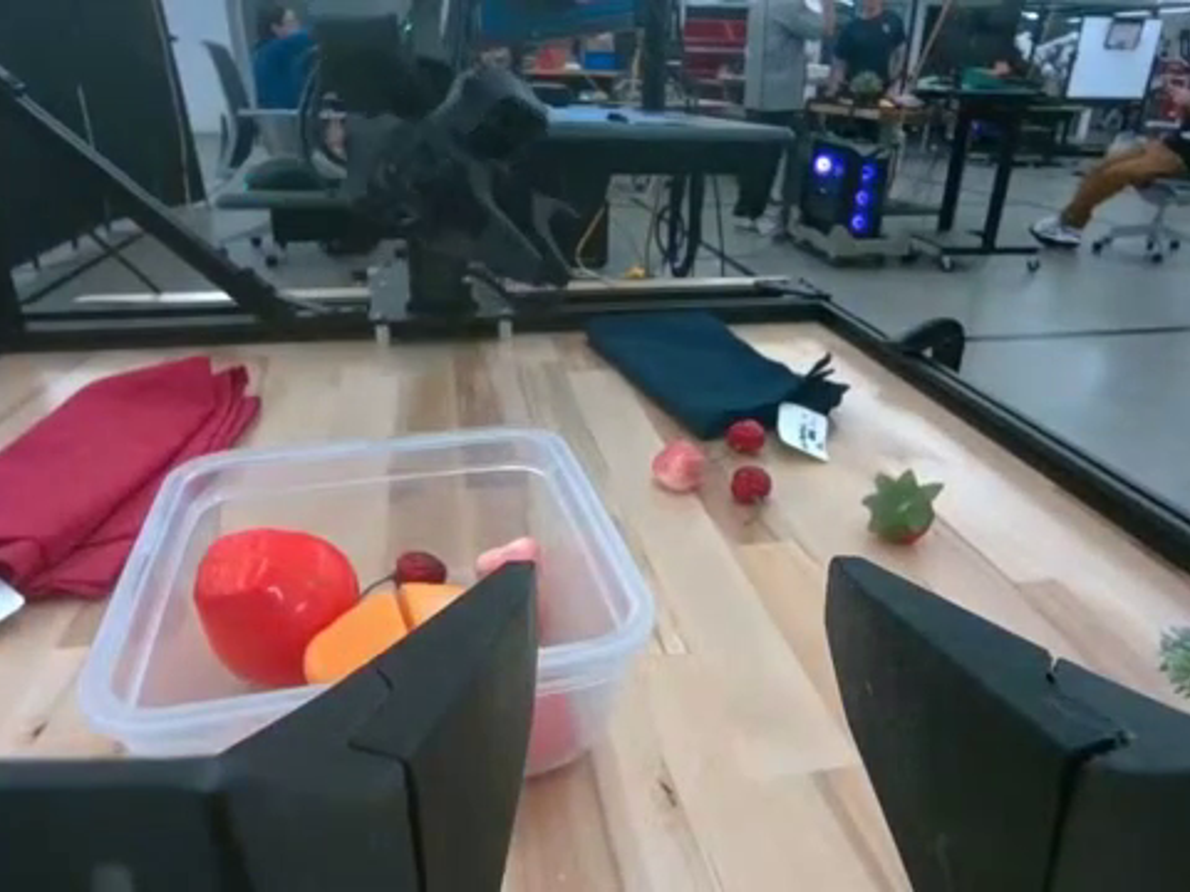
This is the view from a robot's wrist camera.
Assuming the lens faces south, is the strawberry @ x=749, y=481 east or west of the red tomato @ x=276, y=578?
west
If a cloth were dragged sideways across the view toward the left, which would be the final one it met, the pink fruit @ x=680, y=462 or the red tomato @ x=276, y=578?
the red tomato
